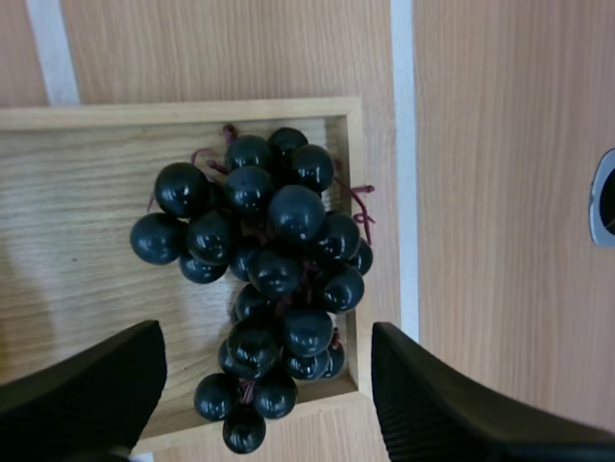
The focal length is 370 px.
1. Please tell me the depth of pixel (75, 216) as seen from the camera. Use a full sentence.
Seen from the camera, pixel (75, 216) lies at a depth of 16.5 centimeters.
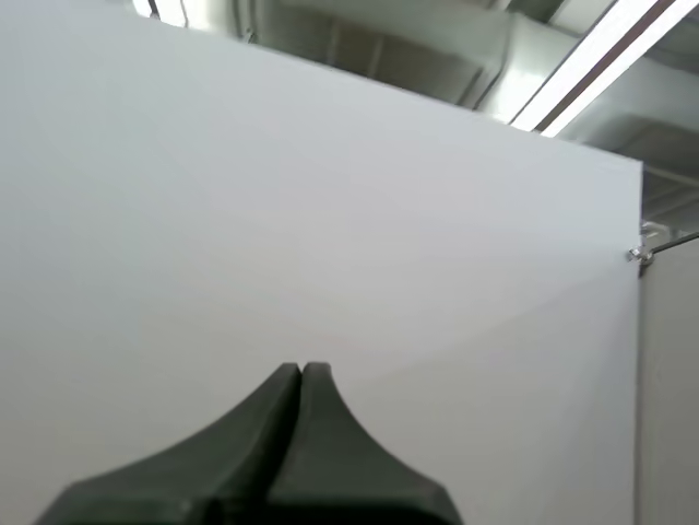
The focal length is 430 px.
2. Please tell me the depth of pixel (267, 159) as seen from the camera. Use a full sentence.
Seen from the camera, pixel (267, 159) lies at a depth of 55.0 centimeters.
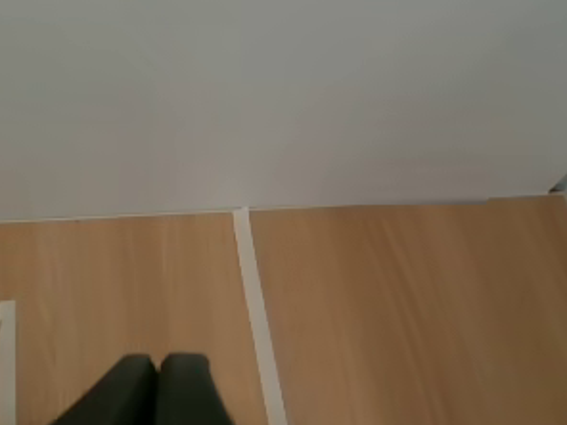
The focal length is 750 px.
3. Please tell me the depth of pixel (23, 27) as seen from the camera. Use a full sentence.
Seen from the camera, pixel (23, 27) lies at a depth of 34.2 centimeters.
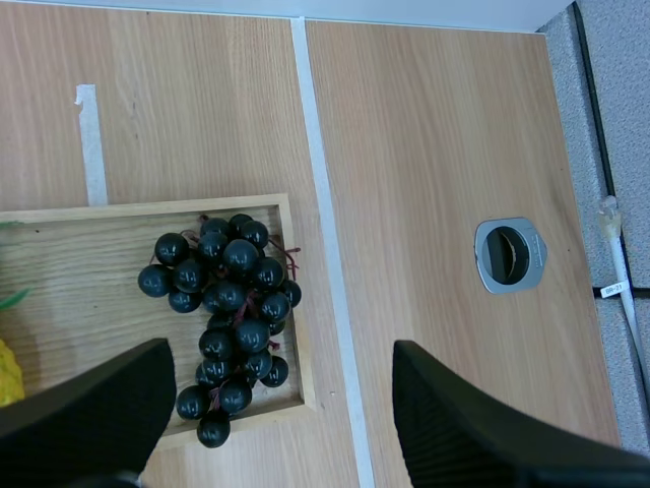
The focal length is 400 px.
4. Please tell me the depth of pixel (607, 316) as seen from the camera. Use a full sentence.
Seen from the camera, pixel (607, 316) lies at a depth of 38.5 centimeters.
